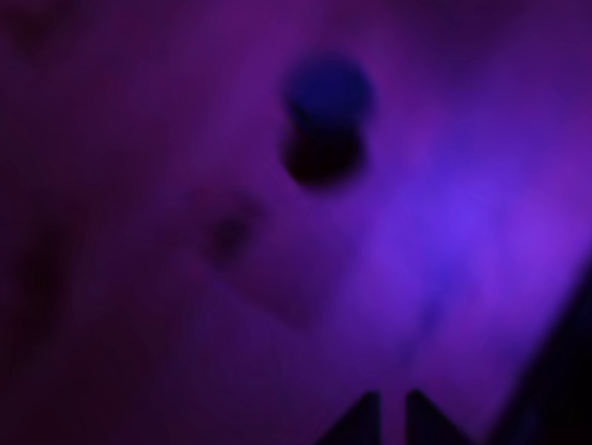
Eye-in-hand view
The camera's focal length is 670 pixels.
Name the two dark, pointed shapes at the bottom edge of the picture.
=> The gripper's fingertips
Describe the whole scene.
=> The scene is dark and out of focus, lit in purple with a brighter violet-blue glow towards the right. A small rounded blue and dark object is above the middle, with fainter dark smudges to its left and below. Two dark pointed gripper tips show at the bottom, and a black area fills the lower right corner.
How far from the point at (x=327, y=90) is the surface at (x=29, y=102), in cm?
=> 15.6 cm
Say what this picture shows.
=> A dim, blurry view of a surface under purple light, with a small rounded object that looks blue at one end and very dark at the other, and two dark gripper tips at the bottom edge.
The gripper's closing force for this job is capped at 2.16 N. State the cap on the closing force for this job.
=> The closing force is capped at 2.16 N.
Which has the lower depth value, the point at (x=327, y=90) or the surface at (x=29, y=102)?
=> the point at (x=327, y=90)
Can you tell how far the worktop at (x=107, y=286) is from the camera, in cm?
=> 30.9 cm
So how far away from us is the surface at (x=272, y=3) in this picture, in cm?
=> 34.3 cm
